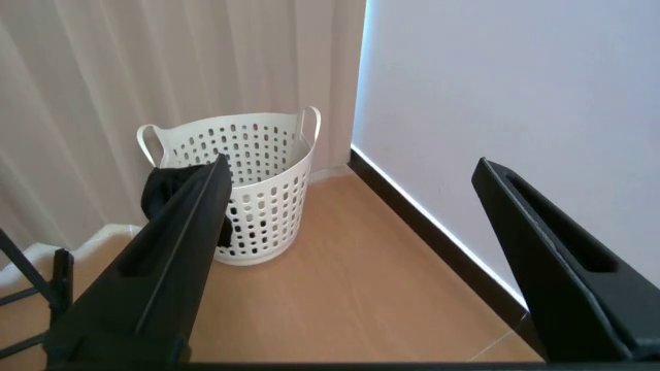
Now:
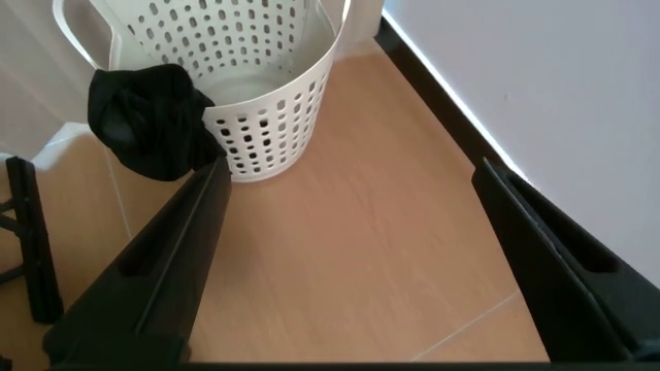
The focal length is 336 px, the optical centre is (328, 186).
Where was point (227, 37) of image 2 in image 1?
[238, 162]
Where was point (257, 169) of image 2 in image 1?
[254, 250]
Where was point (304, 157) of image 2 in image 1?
[293, 247]
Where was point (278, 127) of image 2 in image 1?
[272, 210]
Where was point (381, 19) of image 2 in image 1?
[350, 150]
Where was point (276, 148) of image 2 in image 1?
[270, 231]
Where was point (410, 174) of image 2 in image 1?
[380, 258]
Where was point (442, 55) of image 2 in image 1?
[395, 169]
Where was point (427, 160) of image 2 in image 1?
[393, 247]
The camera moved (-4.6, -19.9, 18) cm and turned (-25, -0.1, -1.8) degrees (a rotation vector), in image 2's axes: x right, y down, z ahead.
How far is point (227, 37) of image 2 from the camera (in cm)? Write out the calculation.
In image 1: (238, 162)
Lens distortion: small
With the camera's turn undone = (238, 162) rotated by (25, 0.1, 1.8) degrees = (229, -4)
Shift in y = -4 - 37 = -41 px
Pixels from centre = -4 - 186 = -190 px
Depth = (focal length * move down - pixels from centre * move ahead) / shift = (336 * (-19.9) - (-190) * 18) / (-41) = (-6686.4 - (-3420)) / (-41) = -3266.4 / (-41) = 79.7 cm
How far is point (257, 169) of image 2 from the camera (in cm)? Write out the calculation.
In image 1: (254, 250)
Lens distortion: small
With the camera's turn undone = (254, 250) rotated by (25, 0.1, 1.8) degrees = (254, 98)
Shift in y = 98 - 169 = -71 px
Pixels from centre = 98 - 186 = -88 px
Depth = (focal length * move down - pixels from centre * move ahead) / shift = (336 * (-19.9) - (-88) * 18) / (-71) = (-6686.4 - (-1584)) / (-71) = -5102.4 / (-71) = 71.9 cm
